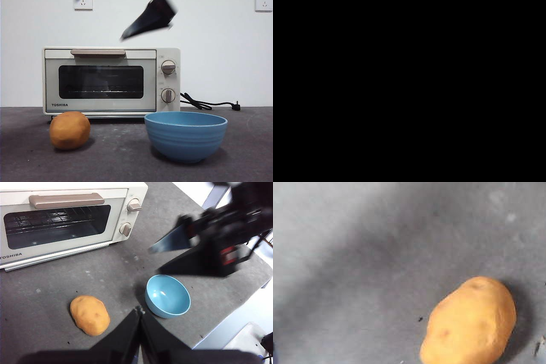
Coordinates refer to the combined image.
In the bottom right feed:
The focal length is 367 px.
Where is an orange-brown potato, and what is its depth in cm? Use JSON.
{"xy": [469, 326], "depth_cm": 28.5}
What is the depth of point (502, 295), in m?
0.297
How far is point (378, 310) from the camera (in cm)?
38.4
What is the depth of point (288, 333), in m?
0.416
